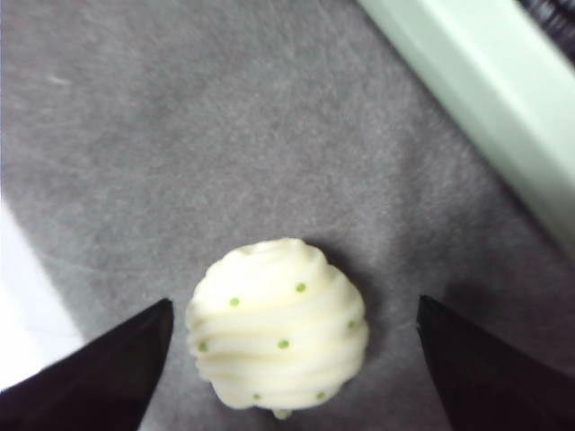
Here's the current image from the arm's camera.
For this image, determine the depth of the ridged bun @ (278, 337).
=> About 11.3 centimetres.
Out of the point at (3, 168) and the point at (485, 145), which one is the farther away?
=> The point at (3, 168).
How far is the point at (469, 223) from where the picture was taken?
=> About 14.6 centimetres.
